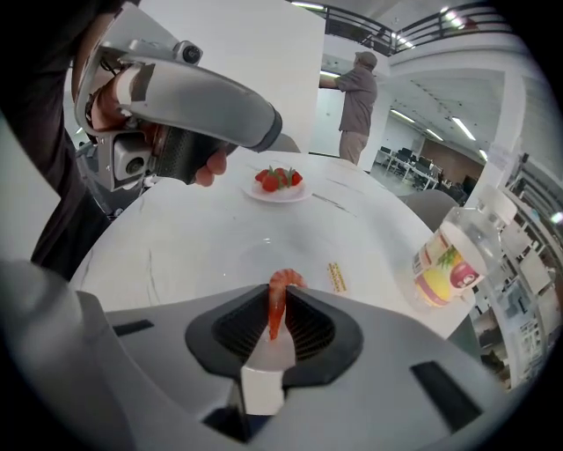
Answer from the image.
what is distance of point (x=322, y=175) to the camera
0.368 metres
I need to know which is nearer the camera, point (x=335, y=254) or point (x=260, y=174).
point (x=335, y=254)
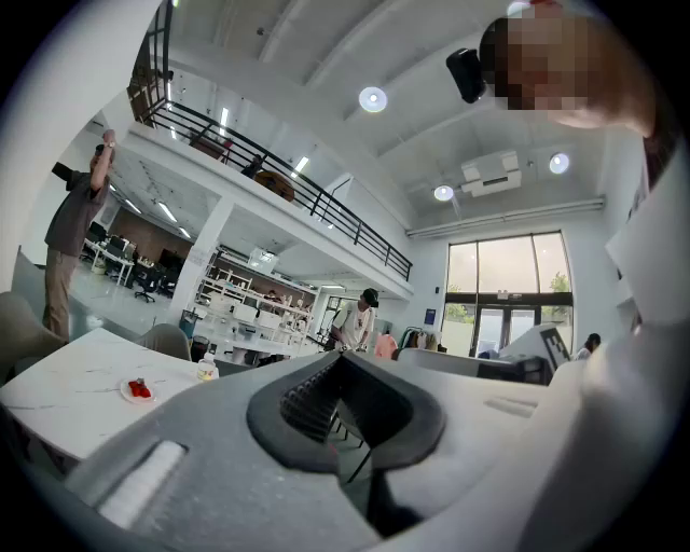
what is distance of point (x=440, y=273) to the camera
4.668 metres
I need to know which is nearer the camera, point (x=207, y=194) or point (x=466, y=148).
point (x=207, y=194)
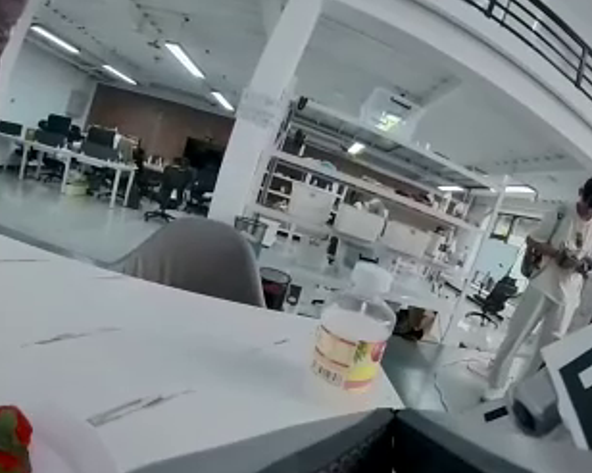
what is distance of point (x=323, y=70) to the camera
3.639 metres
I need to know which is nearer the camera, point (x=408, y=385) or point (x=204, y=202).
point (x=408, y=385)
